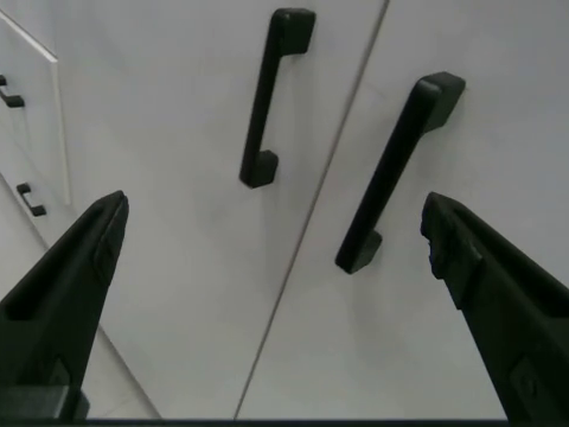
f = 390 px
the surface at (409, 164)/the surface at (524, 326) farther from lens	the surface at (409, 164)
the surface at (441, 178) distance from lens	15.9 centimetres
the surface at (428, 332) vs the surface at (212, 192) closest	the surface at (428, 332)
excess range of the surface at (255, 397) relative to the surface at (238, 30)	10.7 centimetres
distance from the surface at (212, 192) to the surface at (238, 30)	11.2 centimetres
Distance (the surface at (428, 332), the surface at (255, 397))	19.1 centimetres
